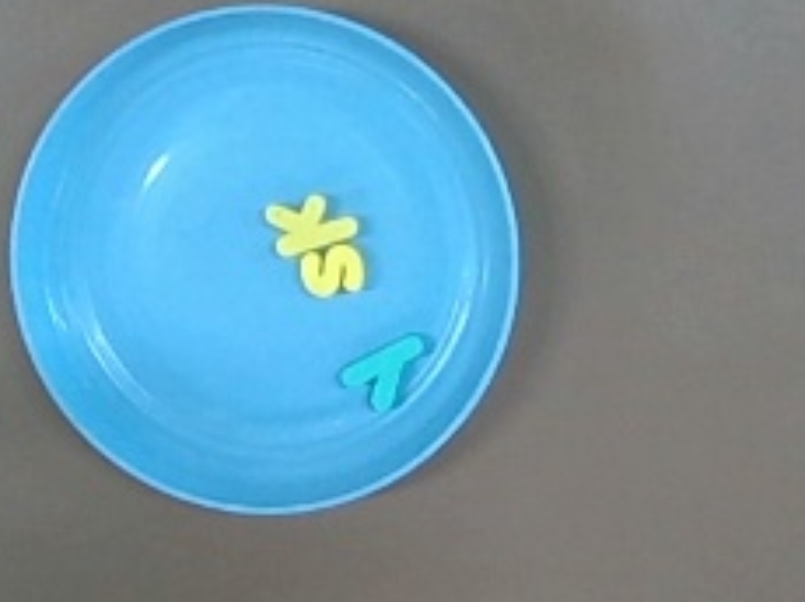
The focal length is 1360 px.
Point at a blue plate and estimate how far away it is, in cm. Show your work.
Location: (190, 348)
Edges: (12, 260), (519, 260)
Size in pixels = 519 - 12 = 507 px
True size ≈ 19.8 cm
Distance from the camera = focal length × true size / size in pixels = 1360 × 19.8 / 507 = 53.1 cm
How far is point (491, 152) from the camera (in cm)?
51.8
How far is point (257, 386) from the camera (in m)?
0.547
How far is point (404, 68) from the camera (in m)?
0.521
